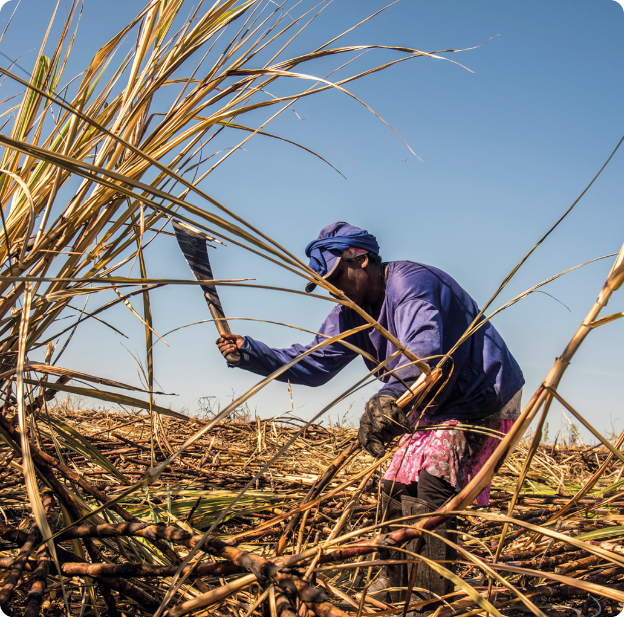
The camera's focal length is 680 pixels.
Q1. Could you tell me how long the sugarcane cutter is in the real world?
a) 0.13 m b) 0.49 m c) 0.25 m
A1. b

